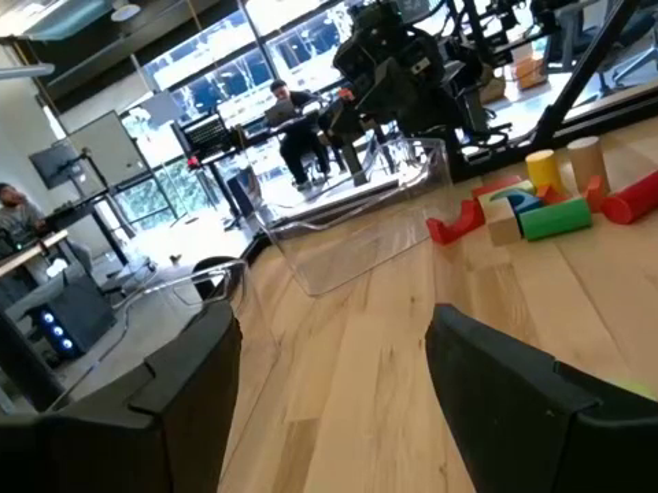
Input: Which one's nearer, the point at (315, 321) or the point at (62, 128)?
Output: the point at (315, 321)
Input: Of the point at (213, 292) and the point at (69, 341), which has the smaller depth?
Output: the point at (213, 292)
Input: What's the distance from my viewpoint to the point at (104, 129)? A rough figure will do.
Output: 3.6 metres
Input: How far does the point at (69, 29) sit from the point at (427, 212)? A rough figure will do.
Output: 4.5 metres
